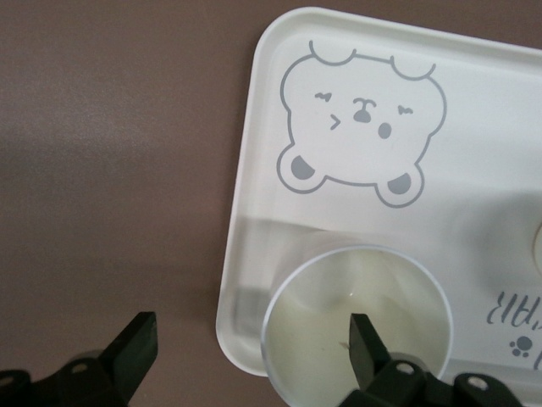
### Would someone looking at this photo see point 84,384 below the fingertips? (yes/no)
Yes.

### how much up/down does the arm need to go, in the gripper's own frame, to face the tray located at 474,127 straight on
Go 0.108 meters up.

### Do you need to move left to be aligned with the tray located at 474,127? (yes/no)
No.

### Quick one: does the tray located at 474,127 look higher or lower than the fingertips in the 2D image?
The tray located at 474,127 is higher in the 2D image.

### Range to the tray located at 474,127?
It's roughly 0.204 meters from the lens.

